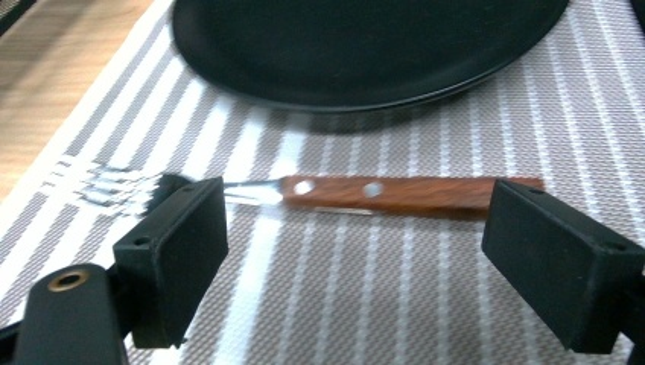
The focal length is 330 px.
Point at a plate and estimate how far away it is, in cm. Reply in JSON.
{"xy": [365, 46], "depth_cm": 17.4}
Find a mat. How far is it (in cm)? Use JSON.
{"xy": [381, 297], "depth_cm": 11.5}
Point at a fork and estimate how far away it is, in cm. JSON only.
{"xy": [411, 192], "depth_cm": 12.2}
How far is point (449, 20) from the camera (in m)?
0.174
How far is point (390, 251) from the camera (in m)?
0.123
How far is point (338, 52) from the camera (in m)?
0.175
